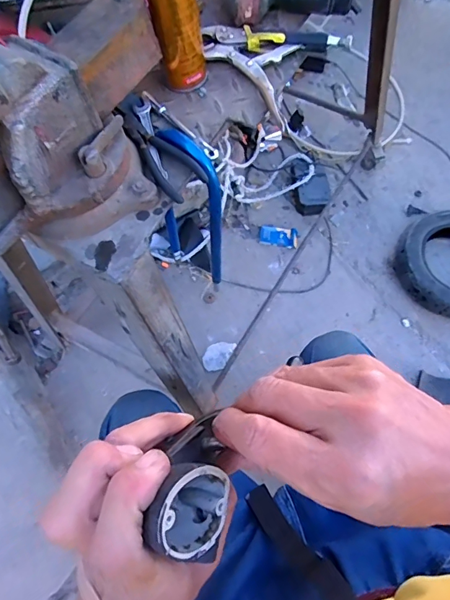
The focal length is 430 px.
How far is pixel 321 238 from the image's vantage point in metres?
1.236

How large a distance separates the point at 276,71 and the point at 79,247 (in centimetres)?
34.0

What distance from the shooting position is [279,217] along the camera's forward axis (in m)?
1.265

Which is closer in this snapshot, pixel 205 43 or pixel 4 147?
pixel 4 147

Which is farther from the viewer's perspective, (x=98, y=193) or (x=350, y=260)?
(x=350, y=260)

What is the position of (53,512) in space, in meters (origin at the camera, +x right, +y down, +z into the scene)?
(-0.074, 0.092, 0.187)

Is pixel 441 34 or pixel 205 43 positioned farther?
pixel 441 34

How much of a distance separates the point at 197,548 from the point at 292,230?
1.090 meters

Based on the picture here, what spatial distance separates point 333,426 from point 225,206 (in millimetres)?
1095

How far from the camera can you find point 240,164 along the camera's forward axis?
128.1cm

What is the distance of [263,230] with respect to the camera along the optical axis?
1248 millimetres

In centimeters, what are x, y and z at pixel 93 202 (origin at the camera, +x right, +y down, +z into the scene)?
(-14.2, -10.5, 46.8)

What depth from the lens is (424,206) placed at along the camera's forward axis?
1275mm

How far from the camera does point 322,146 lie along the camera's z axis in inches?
52.85

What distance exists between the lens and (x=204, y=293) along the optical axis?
118.6cm

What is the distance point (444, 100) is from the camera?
140.5 centimetres

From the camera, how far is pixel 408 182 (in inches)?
51.41

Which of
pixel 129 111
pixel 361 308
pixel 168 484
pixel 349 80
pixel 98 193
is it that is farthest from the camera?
pixel 349 80

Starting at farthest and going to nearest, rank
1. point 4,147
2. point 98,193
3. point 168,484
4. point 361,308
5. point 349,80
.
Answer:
point 349,80
point 361,308
point 98,193
point 4,147
point 168,484

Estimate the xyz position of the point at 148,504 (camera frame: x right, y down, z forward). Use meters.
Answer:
(-0.034, 0.090, 0.189)

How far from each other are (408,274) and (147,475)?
1.089 metres

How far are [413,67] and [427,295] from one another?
838 mm

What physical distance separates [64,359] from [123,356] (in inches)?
10.45
